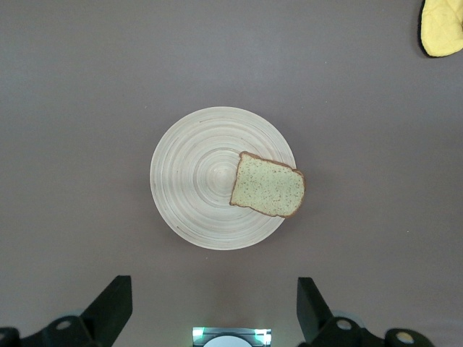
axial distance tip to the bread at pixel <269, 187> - 16 inches
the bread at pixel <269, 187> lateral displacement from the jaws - 3 inches right
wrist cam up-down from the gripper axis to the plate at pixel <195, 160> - 2 inches up
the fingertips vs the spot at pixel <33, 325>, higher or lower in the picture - higher
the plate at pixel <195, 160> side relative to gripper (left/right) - left
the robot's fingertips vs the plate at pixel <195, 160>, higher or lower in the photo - lower
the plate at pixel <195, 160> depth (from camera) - 23 inches
